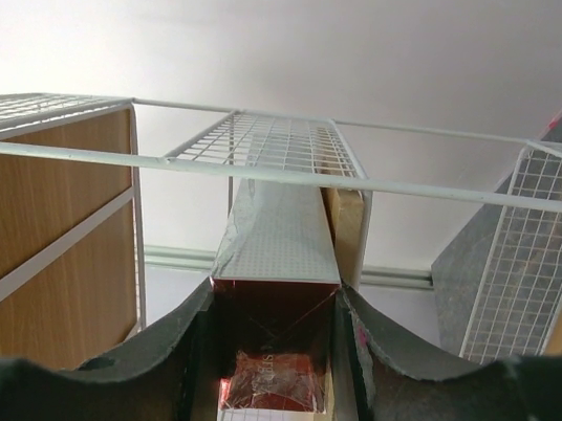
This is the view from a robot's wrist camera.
Calculate the distance from point 247,318 to point 1,216.
[A] 13.9 centimetres [B] 7.9 centimetres [C] 4.5 centimetres
Answer: [A] 13.9 centimetres
Please estimate how far point 212,294 lies from point 60,250.
[A] 16.6 centimetres [B] 30.8 centimetres [C] 57.2 centimetres
Answer: [A] 16.6 centimetres
What depth does the camera see point 212,294 at?
[A] 21.5 centimetres [B] 6.5 centimetres [C] 39.0 centimetres [D] 11.8 centimetres
Answer: [D] 11.8 centimetres
what depth is point 247,318 at
[A] 12.5 centimetres [B] 23.2 centimetres
Answer: [A] 12.5 centimetres
When you look at this picture and think about how far things are from the camera, which would you say is nearer, point 1,216 or point 212,29?
[A] point 212,29 [B] point 1,216
Answer: [B] point 1,216
Estimate the camera's range to point 449,342.
[A] 60.6 centimetres [B] 37.3 centimetres
Answer: [A] 60.6 centimetres
Of the two, point 138,74 and point 60,250, which one is farther back?
[A] point 138,74 [B] point 60,250
Answer: [A] point 138,74
Not the pixel distance, the real one: how far is point 212,29 from point 138,74?
[A] 3.0 centimetres [B] 10.5 centimetres [C] 4.6 centimetres [D] 6.9 centimetres
Answer: [B] 10.5 centimetres
